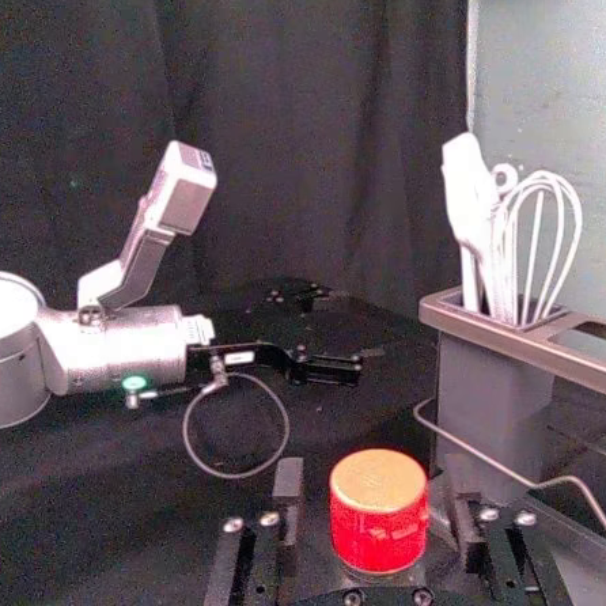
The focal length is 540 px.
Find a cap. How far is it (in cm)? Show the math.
Pixel: (379, 511)
Endpoints: (379, 449), (379, 575)
Apparent size = 575 − 449 = 126 px
Real size ≈ 2.9 cm
Distance from the camera = focal length × real size ÷ apparent size = 540 × 2.9 ÷ 126 = 12.4 cm
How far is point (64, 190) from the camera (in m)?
0.713
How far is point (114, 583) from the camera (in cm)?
33.2
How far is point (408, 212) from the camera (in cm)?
95.9
